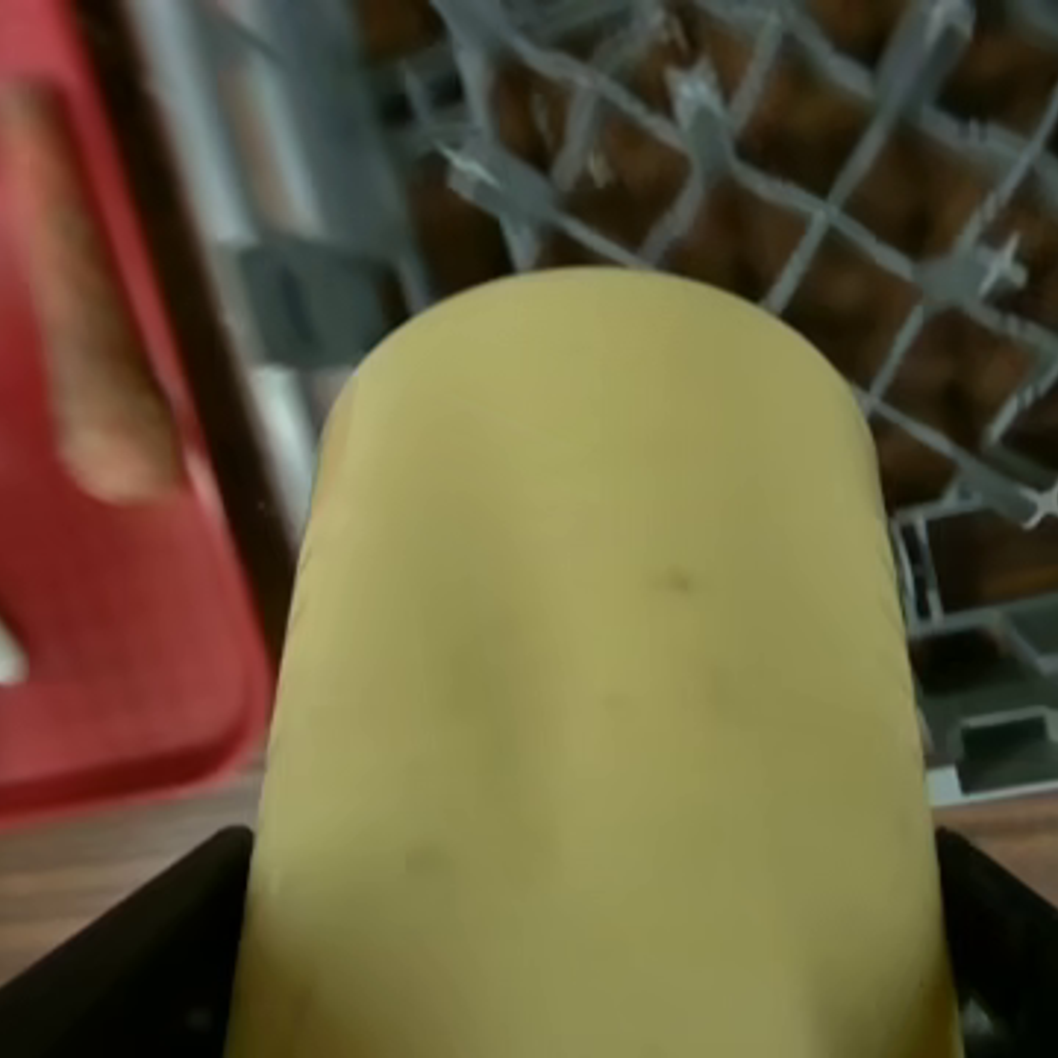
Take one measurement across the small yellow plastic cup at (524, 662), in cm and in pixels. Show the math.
Physical span ≈ 5.9 cm
Endpoints: (283, 662), (906, 662)
Span in the image = 906 - 283 = 623 px
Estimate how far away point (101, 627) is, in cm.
36.5
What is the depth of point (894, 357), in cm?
28.2
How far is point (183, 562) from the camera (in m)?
0.352
